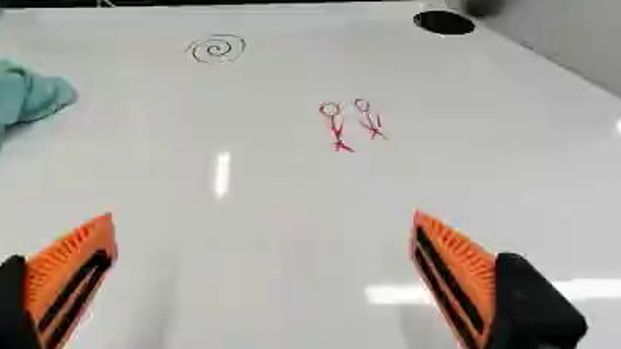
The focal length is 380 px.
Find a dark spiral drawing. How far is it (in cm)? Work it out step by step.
Position in the image: (217, 49)
Opposite edges: (186, 49), (244, 49)
Size in pixels = 244 − 186 = 58 px
True size ≈ 8.0 cm
Distance from the camera = focal length × true size / size in pixels = 380 × 8.0 / 58 = 52.4 cm
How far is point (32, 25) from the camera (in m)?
0.574
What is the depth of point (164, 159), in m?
0.337
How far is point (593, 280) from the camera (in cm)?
24.4
